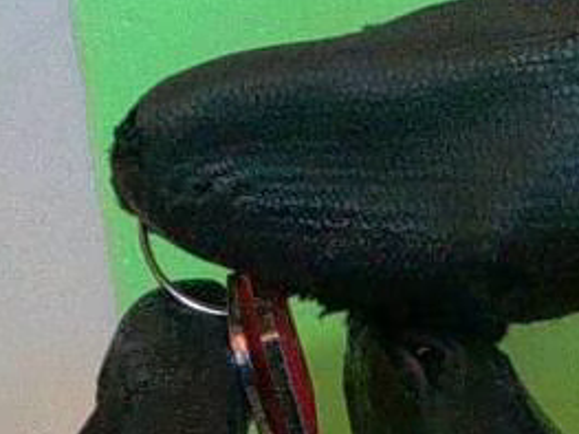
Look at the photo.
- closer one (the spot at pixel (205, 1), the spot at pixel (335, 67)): The spot at pixel (335, 67)
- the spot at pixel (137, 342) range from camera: 9 cm
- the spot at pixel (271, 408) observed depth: 9 cm
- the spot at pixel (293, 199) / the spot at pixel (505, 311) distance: 2 cm
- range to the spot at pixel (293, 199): 8 cm
